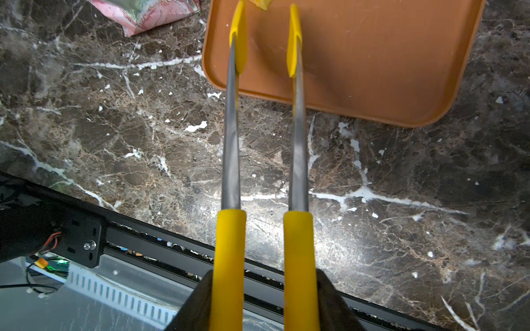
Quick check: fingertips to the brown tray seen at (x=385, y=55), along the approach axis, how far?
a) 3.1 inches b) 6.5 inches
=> b
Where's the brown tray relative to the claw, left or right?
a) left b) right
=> b
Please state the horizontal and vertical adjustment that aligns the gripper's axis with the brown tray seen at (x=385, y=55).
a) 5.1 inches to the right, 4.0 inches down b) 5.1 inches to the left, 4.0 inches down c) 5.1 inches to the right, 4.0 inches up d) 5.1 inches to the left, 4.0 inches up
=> c
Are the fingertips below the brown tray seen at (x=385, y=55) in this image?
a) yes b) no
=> a
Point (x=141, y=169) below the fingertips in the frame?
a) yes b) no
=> b
